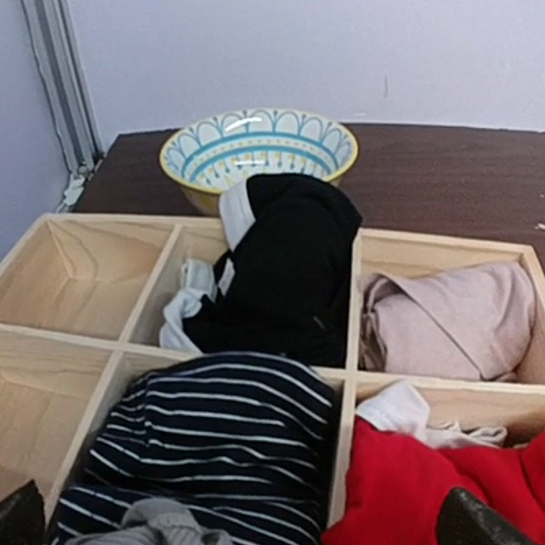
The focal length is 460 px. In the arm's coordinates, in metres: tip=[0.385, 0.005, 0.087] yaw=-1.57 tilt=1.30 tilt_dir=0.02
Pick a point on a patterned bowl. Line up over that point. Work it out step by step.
Patterned bowl: at (229, 147)
Going straight down, the gripper lands at: (248, 543)
Offset right in the picture ≈ -0.012 m
Offset up in the picture ≈ 0.273 m
Picture right, in the arm's axes = (cos(yaw), sin(yaw)) = (cos(-1.57), sin(-1.57)) = (0.001, -1.000)
Picture up, in the arm's axes = (-sin(yaw), cos(yaw)) = (1.000, 0.001)
Move = offset right × picture right + offset up × picture up = -0.012 × (0.001, -1.000) + 0.273 × (1.000, 0.001) = (0.273, 0.012) m
Target = tip + move = (0.385, 0.005) + (0.273, 0.012) = (0.658, 0.017) m
Length of the move = √(0.273² + 0.012²) = 0.273 m
Lined up to begin with (within 0.02 m)? 0.273 ≥ 0.02, so no
